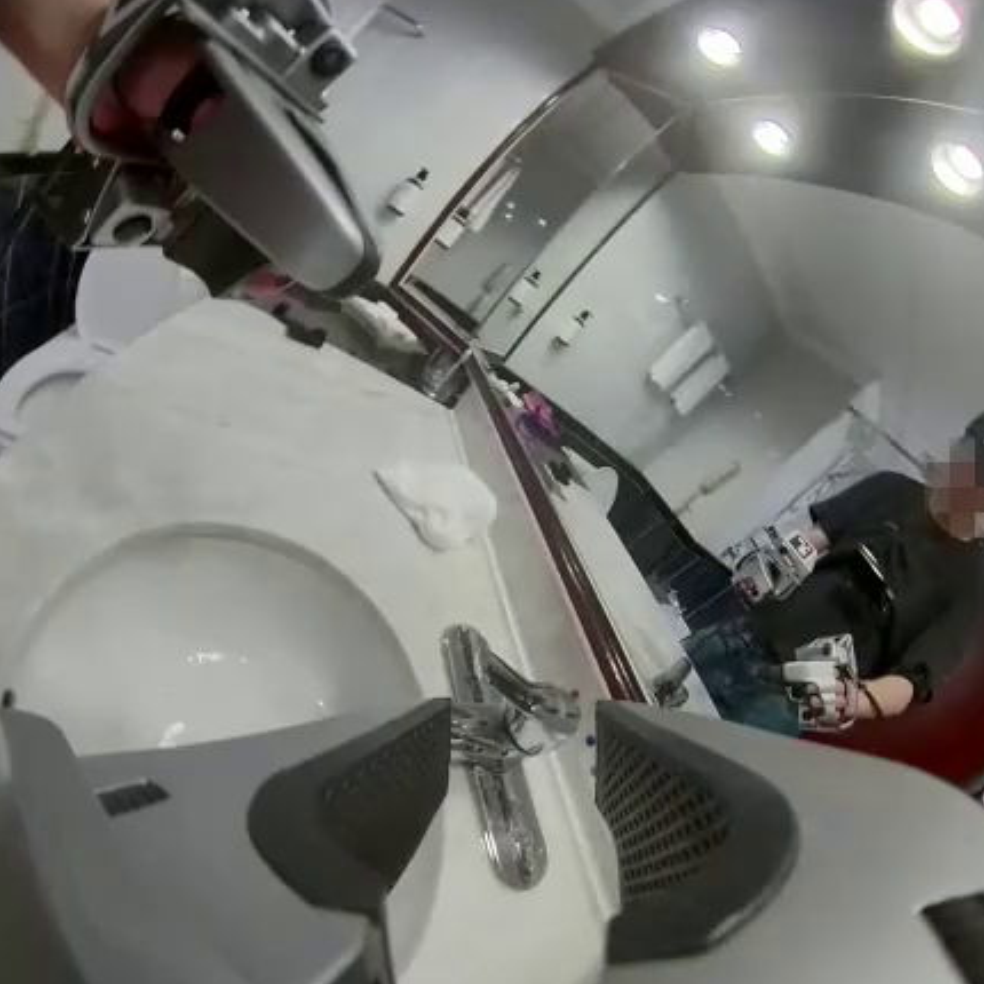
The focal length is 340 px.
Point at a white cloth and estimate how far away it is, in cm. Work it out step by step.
Position in the image: (445, 502)
Opposite edges: (415, 465), (473, 536)
Size in pixels = √((473 − 415)² + (536 − 465)²) = 92 px
True size ≈ 14.1 cm
Distance from the camera = focal length × true size / size in pixels = 340 × 14.1 / 92 = 52.1 cm
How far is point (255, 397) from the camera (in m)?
0.39
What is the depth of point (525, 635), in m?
0.44
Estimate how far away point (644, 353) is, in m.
1.45
